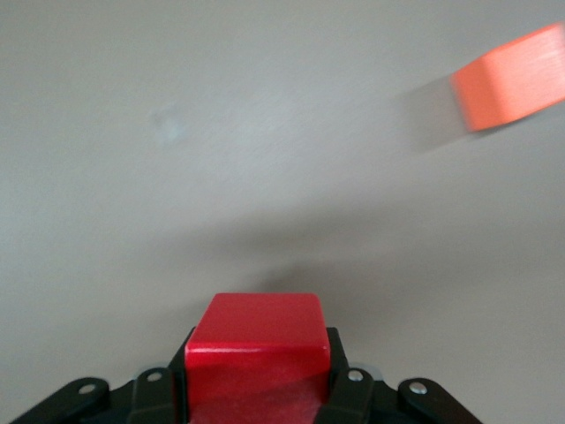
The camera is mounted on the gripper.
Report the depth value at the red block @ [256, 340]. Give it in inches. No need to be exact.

4 inches

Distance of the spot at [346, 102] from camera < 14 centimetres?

no

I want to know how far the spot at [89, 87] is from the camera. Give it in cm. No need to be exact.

27 centimetres

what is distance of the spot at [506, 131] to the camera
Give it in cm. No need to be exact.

28 centimetres

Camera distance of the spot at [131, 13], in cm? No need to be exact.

26 centimetres

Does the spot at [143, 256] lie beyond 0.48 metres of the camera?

no

